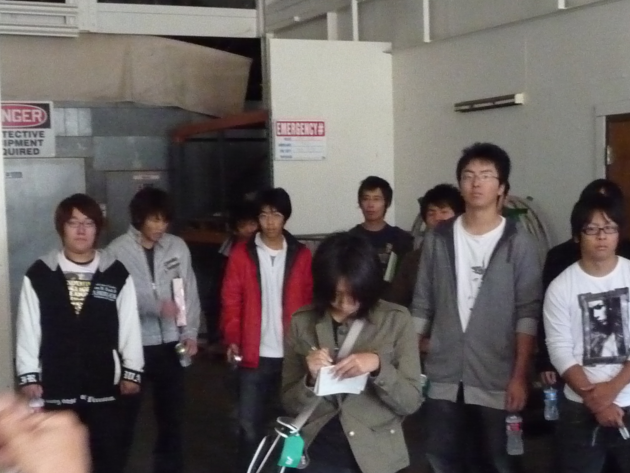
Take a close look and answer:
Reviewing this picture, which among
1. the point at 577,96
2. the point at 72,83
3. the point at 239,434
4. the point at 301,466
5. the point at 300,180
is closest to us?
the point at 301,466

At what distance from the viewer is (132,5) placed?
35.8 ft

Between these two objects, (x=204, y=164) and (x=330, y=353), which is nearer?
(x=330, y=353)

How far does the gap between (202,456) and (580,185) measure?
10.1ft

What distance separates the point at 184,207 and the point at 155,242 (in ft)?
18.7

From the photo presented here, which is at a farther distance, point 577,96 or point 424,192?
point 424,192

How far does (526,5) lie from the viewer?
782cm

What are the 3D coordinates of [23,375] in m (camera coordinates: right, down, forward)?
(-1.31, 0.62, 4.80)

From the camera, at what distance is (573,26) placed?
737 cm

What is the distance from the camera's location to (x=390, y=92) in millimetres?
9314

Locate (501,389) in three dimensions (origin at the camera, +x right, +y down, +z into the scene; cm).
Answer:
(74, 61, 430)

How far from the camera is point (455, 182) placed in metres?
8.49

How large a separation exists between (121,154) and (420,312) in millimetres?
6790

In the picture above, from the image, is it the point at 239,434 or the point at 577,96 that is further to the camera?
the point at 577,96

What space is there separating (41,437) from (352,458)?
2.12 meters

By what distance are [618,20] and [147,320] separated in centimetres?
363

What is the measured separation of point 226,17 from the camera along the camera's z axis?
36.9 ft

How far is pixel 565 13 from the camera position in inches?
293

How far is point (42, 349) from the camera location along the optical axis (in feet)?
15.9

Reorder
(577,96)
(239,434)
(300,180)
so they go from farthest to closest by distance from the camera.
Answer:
(300,180) → (577,96) → (239,434)

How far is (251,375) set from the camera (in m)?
5.62

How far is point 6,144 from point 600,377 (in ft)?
24.3

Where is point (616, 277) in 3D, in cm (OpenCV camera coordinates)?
(113, 16, 409)
